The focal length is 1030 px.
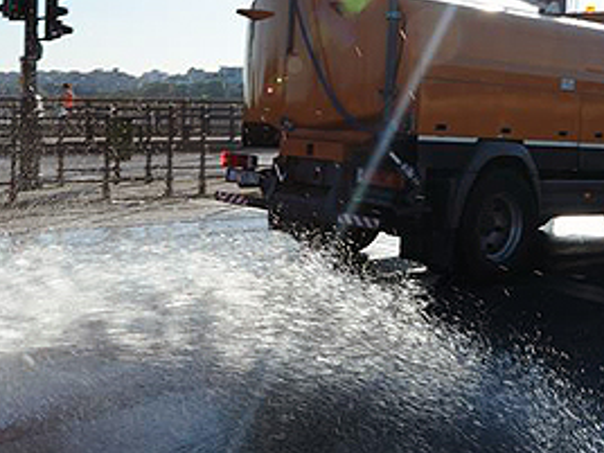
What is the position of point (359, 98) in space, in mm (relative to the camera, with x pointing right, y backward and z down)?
(515, -9386, -1164)

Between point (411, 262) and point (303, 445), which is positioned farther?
point (411, 262)

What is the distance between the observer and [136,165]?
18844 millimetres

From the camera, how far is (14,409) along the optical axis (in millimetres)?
5098

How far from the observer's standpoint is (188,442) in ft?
15.6

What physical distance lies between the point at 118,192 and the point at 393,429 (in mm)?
11707

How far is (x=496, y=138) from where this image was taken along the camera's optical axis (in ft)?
32.0

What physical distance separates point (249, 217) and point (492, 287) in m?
5.19

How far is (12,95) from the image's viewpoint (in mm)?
16739

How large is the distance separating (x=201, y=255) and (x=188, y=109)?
30.5 ft

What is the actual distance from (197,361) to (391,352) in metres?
1.32

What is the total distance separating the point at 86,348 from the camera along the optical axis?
6.34 metres

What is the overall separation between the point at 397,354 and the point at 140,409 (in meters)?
2.06

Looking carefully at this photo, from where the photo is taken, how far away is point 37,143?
15689 mm

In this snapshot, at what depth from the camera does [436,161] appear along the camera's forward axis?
30.5 ft

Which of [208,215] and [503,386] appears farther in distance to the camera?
[208,215]

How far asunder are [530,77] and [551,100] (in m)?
0.39

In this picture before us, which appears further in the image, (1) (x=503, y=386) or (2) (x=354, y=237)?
(2) (x=354, y=237)

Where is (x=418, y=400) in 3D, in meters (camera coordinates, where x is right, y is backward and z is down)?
(0.62, -5.66, 0.93)

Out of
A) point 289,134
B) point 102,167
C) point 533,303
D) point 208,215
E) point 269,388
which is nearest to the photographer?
point 269,388

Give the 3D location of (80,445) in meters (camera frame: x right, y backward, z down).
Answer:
(-1.00, -4.63, 0.98)

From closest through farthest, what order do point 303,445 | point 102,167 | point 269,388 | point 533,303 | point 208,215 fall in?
1. point 303,445
2. point 269,388
3. point 533,303
4. point 208,215
5. point 102,167

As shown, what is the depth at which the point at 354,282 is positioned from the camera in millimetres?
9509
